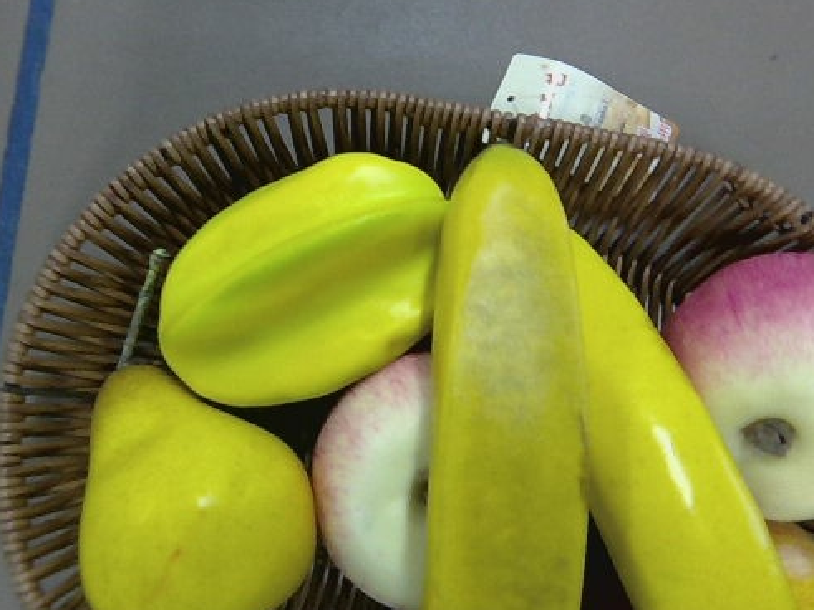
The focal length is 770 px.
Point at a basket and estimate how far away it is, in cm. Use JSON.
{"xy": [668, 213], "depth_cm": 27.4}
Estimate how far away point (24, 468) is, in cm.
24.6
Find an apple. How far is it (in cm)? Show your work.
Pixel: (783, 340)
Edge pixels: (779, 252), (779, 519)
Span in the image = 519 - 252 = 267 px
True span ≈ 8.0 cm
Depth = focal length · true span / span in the image = 770 · 8.0 / 267 = 23.1 cm
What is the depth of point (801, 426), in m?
0.21
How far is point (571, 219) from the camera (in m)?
0.28
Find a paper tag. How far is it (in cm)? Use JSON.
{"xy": [551, 88], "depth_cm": 29.8}
